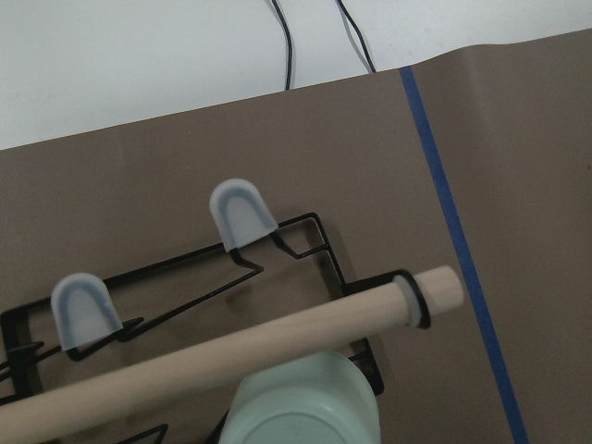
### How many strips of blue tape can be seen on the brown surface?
There is one strip of blue tape.

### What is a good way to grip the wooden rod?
Close the gripper across its width

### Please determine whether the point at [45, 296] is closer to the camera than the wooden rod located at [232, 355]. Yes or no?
No

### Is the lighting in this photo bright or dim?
Fairly dim

